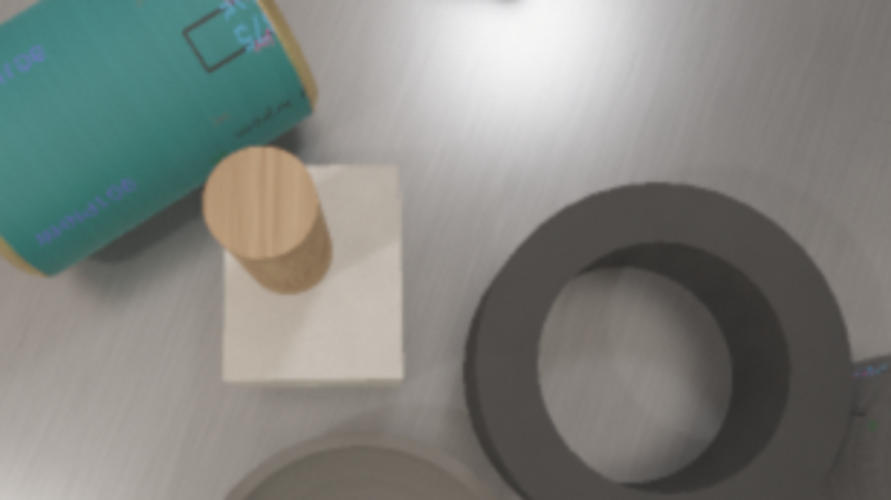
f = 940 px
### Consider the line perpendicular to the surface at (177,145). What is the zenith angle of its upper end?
59 degrees

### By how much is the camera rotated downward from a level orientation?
79 degrees

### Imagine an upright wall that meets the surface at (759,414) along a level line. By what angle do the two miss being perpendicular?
90 degrees

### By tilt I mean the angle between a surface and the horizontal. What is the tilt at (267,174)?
0 degrees

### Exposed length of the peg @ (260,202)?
64 mm

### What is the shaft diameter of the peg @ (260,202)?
27 mm

